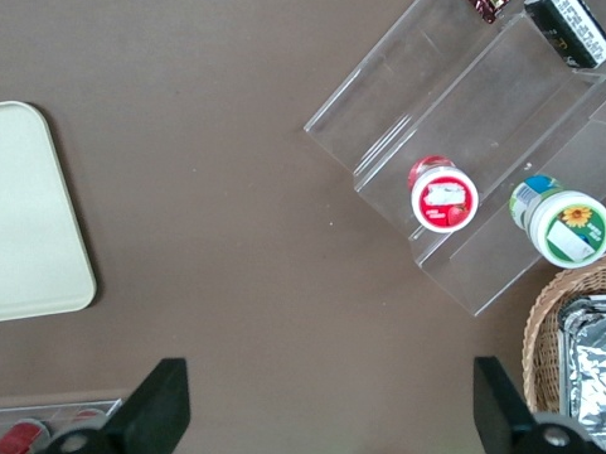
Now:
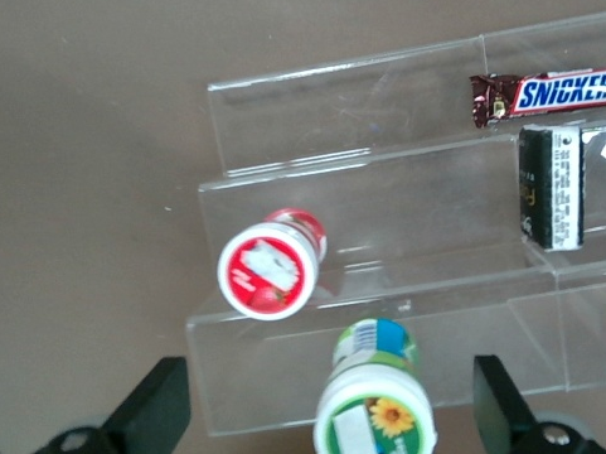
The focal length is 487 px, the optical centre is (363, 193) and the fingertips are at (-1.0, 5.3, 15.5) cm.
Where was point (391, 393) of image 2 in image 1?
[567, 203]
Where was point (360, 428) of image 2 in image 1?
[565, 232]
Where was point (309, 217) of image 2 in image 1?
[434, 157]
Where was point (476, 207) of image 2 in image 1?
[530, 74]
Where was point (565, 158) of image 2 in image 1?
[567, 5]
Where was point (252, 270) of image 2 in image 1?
[436, 205]
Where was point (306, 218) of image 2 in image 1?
[434, 159]
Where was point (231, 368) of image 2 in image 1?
[457, 273]
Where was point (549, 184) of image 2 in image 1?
[569, 28]
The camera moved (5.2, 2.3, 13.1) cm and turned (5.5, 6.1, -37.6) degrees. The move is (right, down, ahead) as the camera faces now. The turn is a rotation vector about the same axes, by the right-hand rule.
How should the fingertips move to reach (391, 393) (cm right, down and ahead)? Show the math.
Same point in image 1: (567, 203)
Lens distortion: small
Without the rotation = (567, 203) rotated by (-5.5, -6.1, 37.6) degrees = (453, 350)
Parallax in x = 453 - 391 = 62 px
Pixels from centre = 453 - 363 = 90 px
Depth = (focal length · move right - pixels from centre · move ahead) / parallax = (487 · 5.2 - 90 · 13.1) / 62 = (2532.4 - 1179) / 62 = 1353.4 / 62 = 21.8 cm
Right of the camera = (x - centre x) · depth / focal length = (391 - 363) · 21.8 / 487 = 1.3 cm
Down from the camera = (y - centre y) · depth / focal length = (393 - 193) · 21.8 / 487 = 9.0 cm
Offset = (right, down, depth) - fingertips = (1.3, 9.0, 21.8) - (-1.0, 5.3, 15.5) = (2.3, 3.7, 6.3) cm
Would closing now pinch that exact spot? no
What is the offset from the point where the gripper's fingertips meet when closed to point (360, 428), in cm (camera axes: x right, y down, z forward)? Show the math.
Same point in image 1: (565, 232)
Lens distortion: small
Without the rotation = (565, 232) rotated by (-5.5, -6.1, 37.6) degrees = (435, 373)
Parallax in x = 435 - 360 = 75 px
Pixels from centre = 435 - 363 = 72 px
Depth = (focal length · move right - pixels from centre · move ahead) / parallax = (487 · 5.2 - 72 · 13.1) / 75 = (2532.4 - 943.2) / 75 = 1589.2 / 75 = 21.2 cm
Right of the camera = (x - centre x) · depth / focal length = (360 - 363) · 21.2 / 487 = -0.1 cm
Down from the camera = (y - centre y) · depth / focal length = (428 - 193) · 21.2 / 487 = 10.2 cm
Offset = (right, down, depth) - fingertips = (-0.1, 10.2, 21.2) - (-1.0, 5.3, 15.5) = (0.9, 4.9, 5.7) cm
Would closing now pinch that exact spot? no
